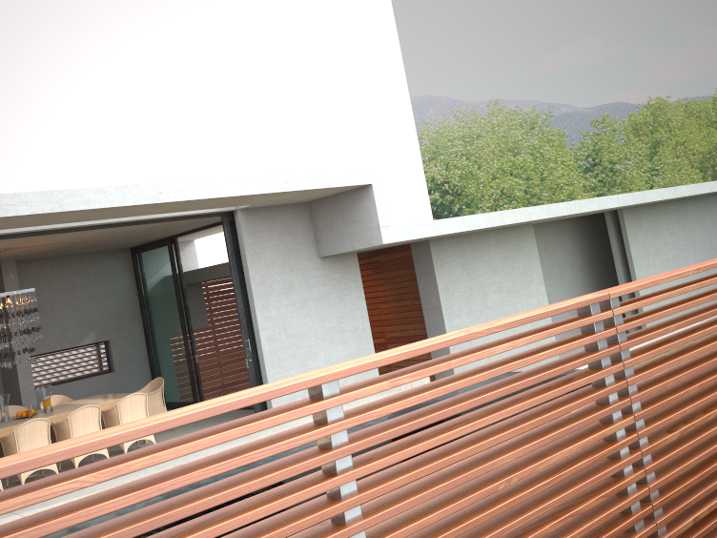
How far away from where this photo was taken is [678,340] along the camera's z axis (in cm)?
463

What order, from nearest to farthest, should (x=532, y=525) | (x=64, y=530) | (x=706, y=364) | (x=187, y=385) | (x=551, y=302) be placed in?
(x=532, y=525), (x=706, y=364), (x=64, y=530), (x=187, y=385), (x=551, y=302)

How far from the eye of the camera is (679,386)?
4.71 meters

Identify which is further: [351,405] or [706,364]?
[351,405]

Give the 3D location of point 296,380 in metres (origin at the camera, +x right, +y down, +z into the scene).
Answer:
(-0.21, 0.37, 2.87)

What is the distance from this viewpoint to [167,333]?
1612 cm

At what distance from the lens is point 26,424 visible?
35.5ft

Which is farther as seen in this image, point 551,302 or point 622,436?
point 551,302

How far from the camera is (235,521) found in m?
2.59

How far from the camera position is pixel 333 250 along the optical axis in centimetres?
1341

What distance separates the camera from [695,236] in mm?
22848

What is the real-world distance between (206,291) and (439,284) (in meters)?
5.51

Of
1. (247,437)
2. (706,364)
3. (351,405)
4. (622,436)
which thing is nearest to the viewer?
(622,436)

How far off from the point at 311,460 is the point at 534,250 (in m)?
15.5

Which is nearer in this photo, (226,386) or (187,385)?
(187,385)

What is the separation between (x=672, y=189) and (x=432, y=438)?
684 inches

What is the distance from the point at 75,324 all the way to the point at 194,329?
2.62 meters

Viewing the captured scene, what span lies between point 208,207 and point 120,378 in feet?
19.7

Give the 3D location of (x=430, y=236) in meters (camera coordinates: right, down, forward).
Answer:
(1.13, -0.52, 13.36)

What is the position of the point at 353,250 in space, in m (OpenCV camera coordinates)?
(-0.09, -0.29, 13.14)

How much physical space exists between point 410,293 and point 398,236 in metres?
3.74

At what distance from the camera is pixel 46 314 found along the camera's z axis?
15.4 metres

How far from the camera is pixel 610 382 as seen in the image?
164 inches
